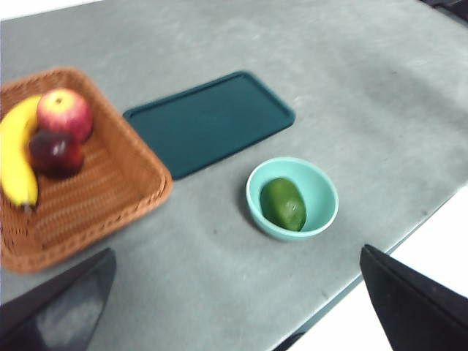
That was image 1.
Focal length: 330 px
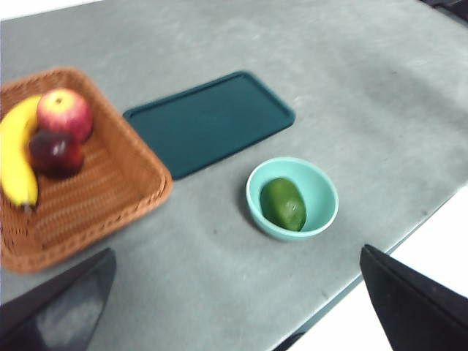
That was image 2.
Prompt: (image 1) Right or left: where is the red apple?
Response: left

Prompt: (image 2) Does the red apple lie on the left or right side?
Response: left

